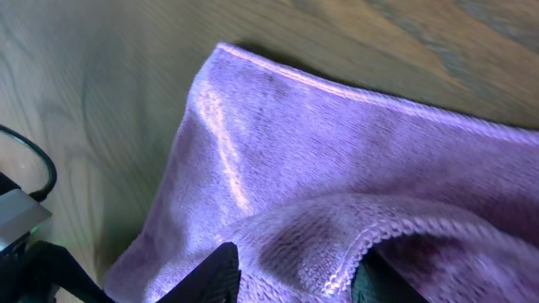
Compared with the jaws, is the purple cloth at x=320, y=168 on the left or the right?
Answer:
right
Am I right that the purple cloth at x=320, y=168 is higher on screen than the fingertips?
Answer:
yes
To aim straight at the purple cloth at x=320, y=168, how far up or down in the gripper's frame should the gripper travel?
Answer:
up by 0.7 cm
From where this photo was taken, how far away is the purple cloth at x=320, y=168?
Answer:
14.1 cm
